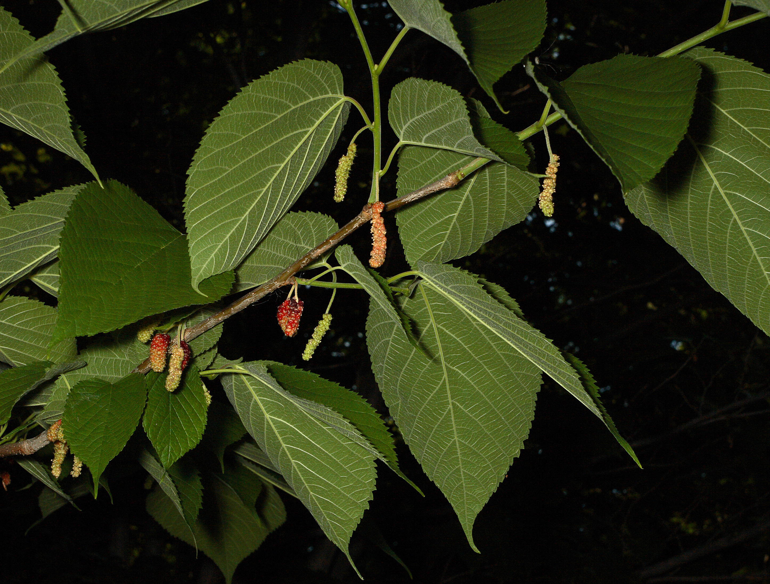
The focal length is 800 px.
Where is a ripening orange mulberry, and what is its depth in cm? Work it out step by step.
Pixel: (378, 235)
Edge pixels: (377, 267), (378, 201)
Size in pixels = sqrt((378 - 377)^2 + (267 - 201)^2) = 66 px
True size: about 3.0 cm
Distance = focal length * true size / size in pixels = 800 * 3.0 / 66 = 36.4 cm
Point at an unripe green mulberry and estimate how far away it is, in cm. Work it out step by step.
Pixel: (343, 174)
Edge pixels: (336, 201), (351, 144)
Size in pixels = sqrt((351 - 336)^2 + (201 - 144)^2) = 59 px
True size: about 3.0 cm
Distance = focal length * true size / size in pixels = 800 * 3.0 / 59 = 40.7 cm
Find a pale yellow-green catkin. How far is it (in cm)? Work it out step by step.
Pixel: (549, 187)
Edge pixels: (545, 215), (554, 154)
Size in pixels = sqrt((554 - 545)^2 + (215 - 154)^2) = 62 px
True size: about 2.8 cm
Distance = focal length * true size / size in pixels = 800 * 2.8 / 62 = 36.1 cm
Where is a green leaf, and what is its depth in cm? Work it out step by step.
Pixel: (454, 394)
Edge pixels: (417, 285), (475, 548)
Size in pixels = sqrt((475 - 417)^2 + (548 - 285)^2) = 269 px
True size: about 13.0 cm
Distance = focal length * true size / size in pixels = 800 * 13.0 / 269 = 38.7 cm
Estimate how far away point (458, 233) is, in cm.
39.7
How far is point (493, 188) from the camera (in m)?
0.387
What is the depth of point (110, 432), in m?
0.344
